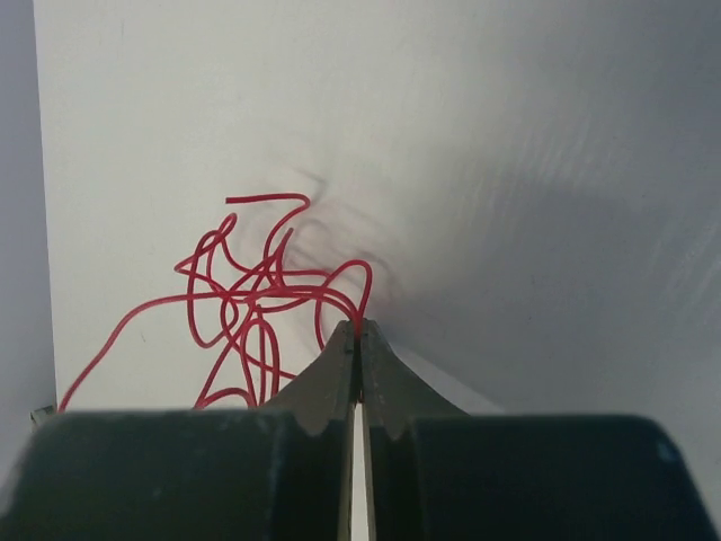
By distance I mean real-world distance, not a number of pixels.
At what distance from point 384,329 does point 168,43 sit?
168mm

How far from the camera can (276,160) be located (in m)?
0.17

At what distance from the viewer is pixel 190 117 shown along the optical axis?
201mm

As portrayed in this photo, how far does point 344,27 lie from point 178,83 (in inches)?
4.08

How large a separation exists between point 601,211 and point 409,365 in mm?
75

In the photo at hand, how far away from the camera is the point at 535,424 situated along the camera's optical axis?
0.03 metres

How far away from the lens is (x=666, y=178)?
0.09m

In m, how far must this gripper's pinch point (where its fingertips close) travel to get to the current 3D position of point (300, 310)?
0.04

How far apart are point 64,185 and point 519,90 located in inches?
13.36

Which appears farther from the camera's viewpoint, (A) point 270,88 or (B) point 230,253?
(B) point 230,253

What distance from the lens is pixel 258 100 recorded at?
0.557ft

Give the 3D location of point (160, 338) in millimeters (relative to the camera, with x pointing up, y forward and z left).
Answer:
(-37, 263, 121)

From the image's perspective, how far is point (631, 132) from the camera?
3.75 inches

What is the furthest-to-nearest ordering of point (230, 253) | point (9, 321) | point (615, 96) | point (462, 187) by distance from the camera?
point (9, 321) > point (230, 253) > point (462, 187) > point (615, 96)

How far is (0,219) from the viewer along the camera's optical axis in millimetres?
403

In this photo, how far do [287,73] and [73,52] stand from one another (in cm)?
20.3

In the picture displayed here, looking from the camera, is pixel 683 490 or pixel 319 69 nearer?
pixel 683 490

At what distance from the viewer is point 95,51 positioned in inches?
9.95

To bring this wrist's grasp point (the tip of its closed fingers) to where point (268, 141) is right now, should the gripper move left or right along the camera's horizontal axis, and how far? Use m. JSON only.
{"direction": "left", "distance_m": 0.035}

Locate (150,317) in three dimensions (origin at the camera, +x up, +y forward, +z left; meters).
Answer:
(-0.025, 0.267, 0.129)

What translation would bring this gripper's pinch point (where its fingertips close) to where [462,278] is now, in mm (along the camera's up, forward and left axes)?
(17, -22, -31)

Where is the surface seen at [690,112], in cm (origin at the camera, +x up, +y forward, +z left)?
(3.3, 8.8, -6.7)

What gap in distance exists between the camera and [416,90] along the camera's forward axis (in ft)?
0.41

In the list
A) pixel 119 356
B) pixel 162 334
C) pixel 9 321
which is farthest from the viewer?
pixel 9 321

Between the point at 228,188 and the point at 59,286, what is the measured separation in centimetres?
27.7

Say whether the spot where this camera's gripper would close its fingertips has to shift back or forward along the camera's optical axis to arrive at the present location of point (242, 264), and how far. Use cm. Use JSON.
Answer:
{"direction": "forward", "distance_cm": 4.6}

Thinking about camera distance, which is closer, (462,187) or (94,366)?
(462,187)
